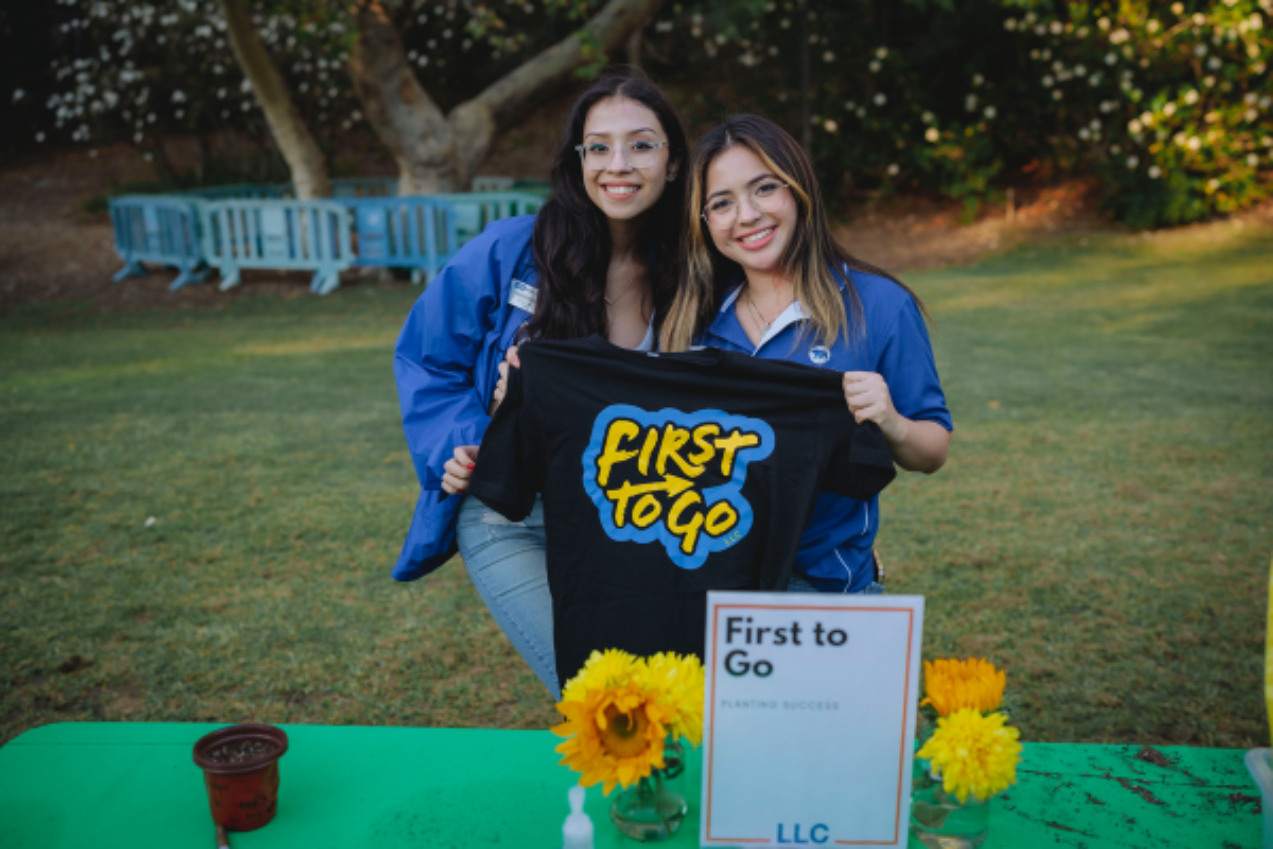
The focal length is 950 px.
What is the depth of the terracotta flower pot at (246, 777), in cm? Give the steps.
Edge pixels: (240, 724), (240, 831)
Actual span ≈ 17.4 cm
Span in the image = 831 − 724 = 107 px
Distance from the camera = focal length × actual span ÷ span in the image = 950 × 17.4 ÷ 107 = 154.5 cm
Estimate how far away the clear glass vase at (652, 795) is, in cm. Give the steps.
Edge pixels: (684, 749), (617, 828)
Actual span ≈ 16.3 cm
Span in the image = √((684 − 617)² + (828 − 749)²) = 104 px
Distance from the camera = focal length × actual span ÷ span in the image = 950 × 16.3 ÷ 104 = 148.9 cm
